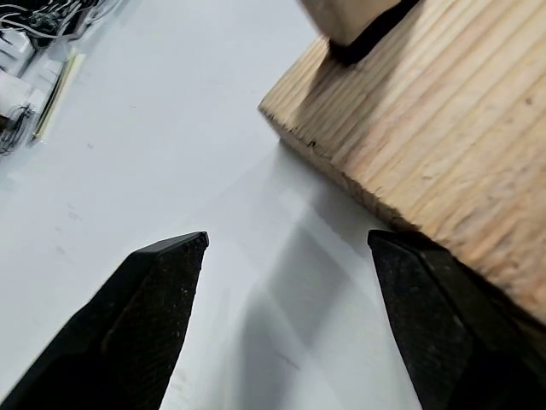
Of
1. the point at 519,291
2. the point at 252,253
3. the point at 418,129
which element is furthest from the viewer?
the point at 252,253

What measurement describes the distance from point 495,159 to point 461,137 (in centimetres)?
1.1

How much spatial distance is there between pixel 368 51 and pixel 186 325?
12.4 cm

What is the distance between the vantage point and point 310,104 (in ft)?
0.38

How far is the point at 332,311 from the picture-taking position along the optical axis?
103mm

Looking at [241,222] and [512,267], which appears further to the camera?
[241,222]

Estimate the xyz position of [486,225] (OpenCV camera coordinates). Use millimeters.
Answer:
(55, 1, 68)

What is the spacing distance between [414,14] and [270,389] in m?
0.16

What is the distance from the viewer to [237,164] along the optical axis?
157mm

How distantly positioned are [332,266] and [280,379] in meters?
0.05

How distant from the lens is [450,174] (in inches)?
2.99

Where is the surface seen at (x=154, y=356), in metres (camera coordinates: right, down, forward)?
(-0.031, 0.034, 0.064)

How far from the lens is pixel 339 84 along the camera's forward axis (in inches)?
4.28

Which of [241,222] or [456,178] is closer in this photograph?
[456,178]

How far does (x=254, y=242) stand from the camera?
0.429ft

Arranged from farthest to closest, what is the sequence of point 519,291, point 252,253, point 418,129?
point 252,253
point 418,129
point 519,291

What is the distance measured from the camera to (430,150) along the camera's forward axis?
0.264ft

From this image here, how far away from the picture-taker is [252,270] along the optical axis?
0.412 feet

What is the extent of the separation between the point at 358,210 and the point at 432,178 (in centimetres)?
3.7

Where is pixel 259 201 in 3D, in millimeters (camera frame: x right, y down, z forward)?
(-11, -11, 139)

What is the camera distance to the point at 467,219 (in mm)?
71

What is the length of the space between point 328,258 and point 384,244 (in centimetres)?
3.6

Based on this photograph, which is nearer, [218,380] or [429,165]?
[429,165]
